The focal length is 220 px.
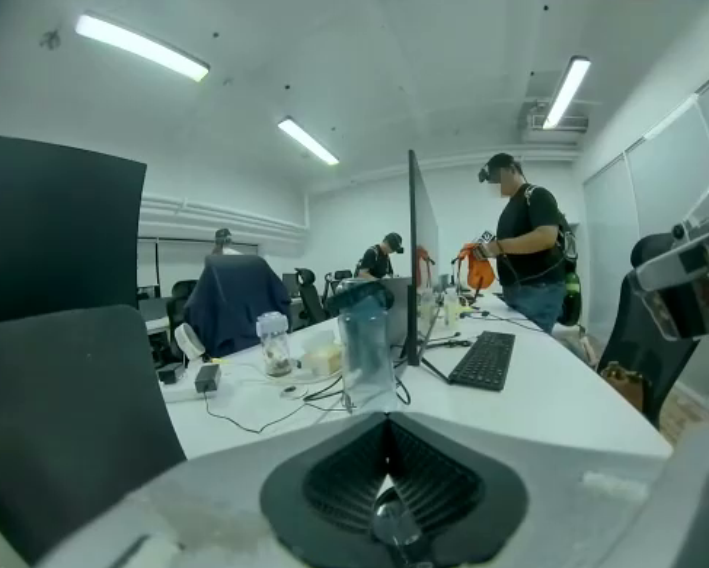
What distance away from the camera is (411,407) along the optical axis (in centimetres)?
38.1

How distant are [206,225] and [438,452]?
137.34 inches

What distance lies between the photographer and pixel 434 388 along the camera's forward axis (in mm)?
439

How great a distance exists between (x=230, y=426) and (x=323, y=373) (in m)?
0.264

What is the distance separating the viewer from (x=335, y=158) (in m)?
2.924

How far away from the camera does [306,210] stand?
4.156 m

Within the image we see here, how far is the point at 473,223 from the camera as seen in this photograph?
2925 mm

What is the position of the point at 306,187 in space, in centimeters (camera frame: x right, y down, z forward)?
(-95.6, -189.4, 415.0)

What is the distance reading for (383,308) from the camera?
32.6cm

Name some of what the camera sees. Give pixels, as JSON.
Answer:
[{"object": "glasses", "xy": [393, 526]}]

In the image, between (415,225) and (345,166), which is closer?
(415,225)

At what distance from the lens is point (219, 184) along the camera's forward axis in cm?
274.5

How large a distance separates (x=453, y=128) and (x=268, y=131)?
276.9 centimetres

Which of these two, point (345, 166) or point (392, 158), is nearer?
point (392, 158)

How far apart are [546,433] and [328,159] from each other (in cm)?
343.0

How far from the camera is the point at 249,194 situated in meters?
3.170

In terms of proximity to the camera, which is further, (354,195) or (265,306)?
(354,195)

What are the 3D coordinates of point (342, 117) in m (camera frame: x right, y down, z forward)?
(-0.212, -2.360, 2.751)
